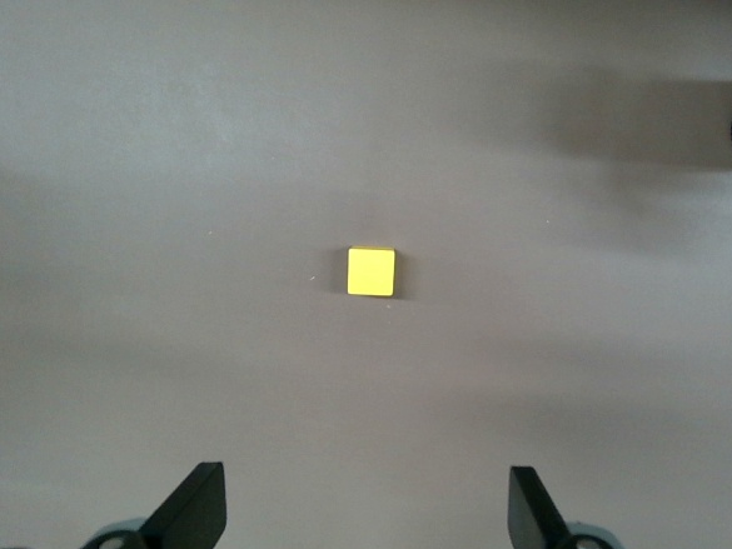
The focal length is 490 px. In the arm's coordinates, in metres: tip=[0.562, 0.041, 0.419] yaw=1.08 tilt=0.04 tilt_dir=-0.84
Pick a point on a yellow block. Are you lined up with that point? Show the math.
Yellow block: at (371, 265)
Spot straight below the gripper: (395, 298)
Error right in the picture ~ -0.025 m
Error up in the picture ~ 0.043 m
Picture right, in the arm's axes = (cos(yaw), sin(yaw)) = (cos(1.08), sin(1.08)) = (0.471, 0.882)
Picture up, in the arm's axes = (-sin(yaw), cos(yaw)) = (-0.882, 0.471)
Move = error right * picture right + error up * picture up = -0.025 * (0.471, 0.882) + 0.043 * (-0.882, 0.471) = (-0.050, -0.002) m
Target = tip + move = (0.562, 0.041) + (-0.050, -0.002) = (0.512, 0.039) m
Distance to move = sqrt((-0.050)**2 + (-0.002)**2) = 0.050 m
Lined up (within 0.02 m)? 0.050 >= 0.02, so no
